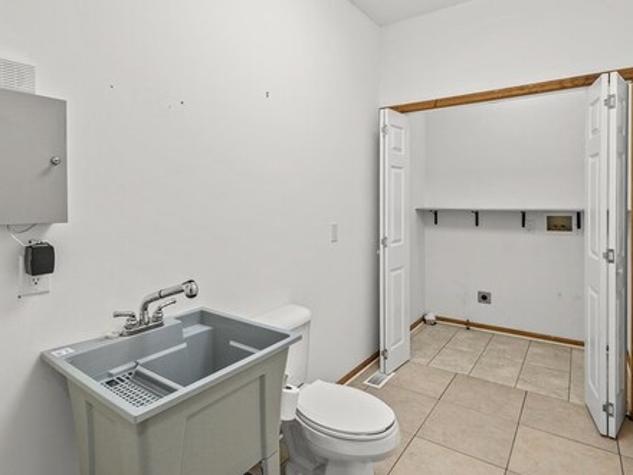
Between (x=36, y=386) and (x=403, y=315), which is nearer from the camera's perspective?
(x=36, y=386)

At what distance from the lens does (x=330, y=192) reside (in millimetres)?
2622

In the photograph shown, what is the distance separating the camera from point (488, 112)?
385 centimetres

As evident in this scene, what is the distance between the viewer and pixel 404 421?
2.46 m

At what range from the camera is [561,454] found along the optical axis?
2.18 m

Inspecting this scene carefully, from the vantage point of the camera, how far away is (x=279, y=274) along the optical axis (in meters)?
2.23

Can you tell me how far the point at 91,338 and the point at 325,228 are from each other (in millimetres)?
1543

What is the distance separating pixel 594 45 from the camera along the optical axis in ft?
7.90

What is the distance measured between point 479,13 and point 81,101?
2.69 metres

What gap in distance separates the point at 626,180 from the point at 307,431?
2253 millimetres

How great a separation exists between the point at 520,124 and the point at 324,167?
2295mm

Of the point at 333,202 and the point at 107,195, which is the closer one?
the point at 107,195

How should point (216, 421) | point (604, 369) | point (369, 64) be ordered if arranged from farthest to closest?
point (369, 64), point (604, 369), point (216, 421)

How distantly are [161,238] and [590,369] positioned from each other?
102 inches

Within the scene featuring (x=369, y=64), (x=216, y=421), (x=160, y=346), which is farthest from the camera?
(x=369, y=64)

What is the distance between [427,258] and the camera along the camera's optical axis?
435 centimetres

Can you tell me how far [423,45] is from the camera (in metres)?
2.95

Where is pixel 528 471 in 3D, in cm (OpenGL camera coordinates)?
(103, -113, -204)

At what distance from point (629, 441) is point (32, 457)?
2.83 meters

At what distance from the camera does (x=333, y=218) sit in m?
2.66

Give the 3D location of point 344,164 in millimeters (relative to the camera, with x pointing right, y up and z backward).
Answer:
(193, 519, -2763)

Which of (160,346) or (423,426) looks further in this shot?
(423,426)

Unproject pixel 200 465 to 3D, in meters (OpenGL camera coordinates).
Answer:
(-0.34, -0.66, -1.19)
